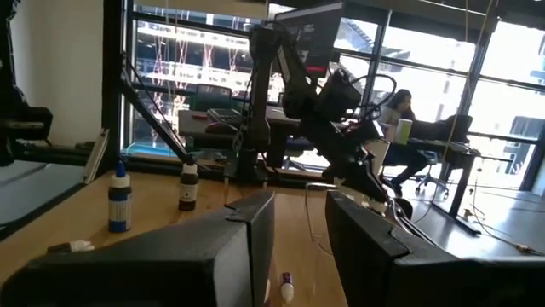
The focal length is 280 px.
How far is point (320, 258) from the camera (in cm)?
48.2
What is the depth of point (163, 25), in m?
3.27
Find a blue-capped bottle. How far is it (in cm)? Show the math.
Position in the image: (120, 191)
Endpoints: (120, 162), (120, 232)
Size in the image = 232 - 162 = 70 px
Actual size: about 11.8 cm
Depth = focal length * actual size / size in the image = 280 * 11.8 / 70 = 47.2 cm
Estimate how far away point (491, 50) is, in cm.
373.6
